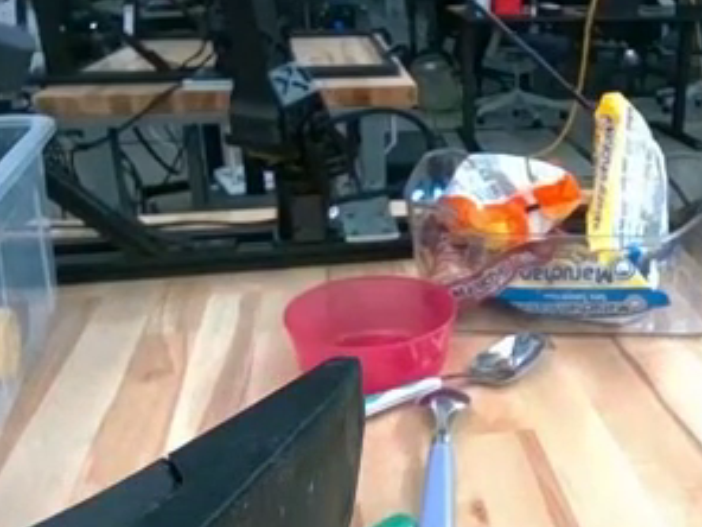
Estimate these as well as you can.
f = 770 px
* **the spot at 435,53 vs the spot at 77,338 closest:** spot at 77,338
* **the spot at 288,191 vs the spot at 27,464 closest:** spot at 27,464
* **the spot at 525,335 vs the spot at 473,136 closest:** spot at 525,335
